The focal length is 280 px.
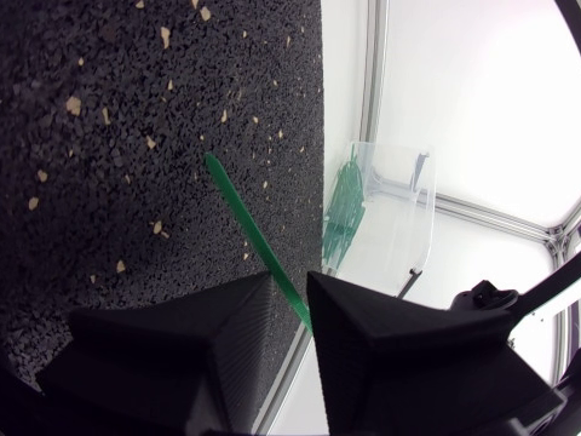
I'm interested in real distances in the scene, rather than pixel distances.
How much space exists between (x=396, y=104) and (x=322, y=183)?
0.410 m

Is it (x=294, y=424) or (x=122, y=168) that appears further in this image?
(x=294, y=424)

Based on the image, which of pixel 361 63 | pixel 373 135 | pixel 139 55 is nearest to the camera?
pixel 139 55

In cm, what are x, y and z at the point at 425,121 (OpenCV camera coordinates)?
(33.5, -23.6, 59.5)

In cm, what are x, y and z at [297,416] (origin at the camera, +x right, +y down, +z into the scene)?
(1.3, 42.7, 48.0)

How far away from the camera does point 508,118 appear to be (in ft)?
1.535

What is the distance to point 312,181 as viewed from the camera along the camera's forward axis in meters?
0.295

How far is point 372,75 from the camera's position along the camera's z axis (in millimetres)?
529

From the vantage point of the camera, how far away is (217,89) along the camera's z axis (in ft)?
0.346

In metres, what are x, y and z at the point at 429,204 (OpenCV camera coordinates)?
(0.223, -0.020, 0.403)

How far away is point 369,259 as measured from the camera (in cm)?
44.4

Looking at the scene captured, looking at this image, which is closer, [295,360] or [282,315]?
[282,315]

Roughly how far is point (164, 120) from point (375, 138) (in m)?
0.672

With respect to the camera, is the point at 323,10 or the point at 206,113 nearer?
the point at 206,113

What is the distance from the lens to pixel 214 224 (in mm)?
137

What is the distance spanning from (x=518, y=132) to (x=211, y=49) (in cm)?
72.1

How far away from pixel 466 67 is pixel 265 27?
55.4 centimetres

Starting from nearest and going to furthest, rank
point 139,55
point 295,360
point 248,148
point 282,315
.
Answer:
point 139,55
point 248,148
point 282,315
point 295,360

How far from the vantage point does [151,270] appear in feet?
0.327

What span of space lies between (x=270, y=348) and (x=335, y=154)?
0.989 ft

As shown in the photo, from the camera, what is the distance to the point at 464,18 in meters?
0.358

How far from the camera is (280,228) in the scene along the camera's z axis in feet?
0.772

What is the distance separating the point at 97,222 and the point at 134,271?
1.10 inches
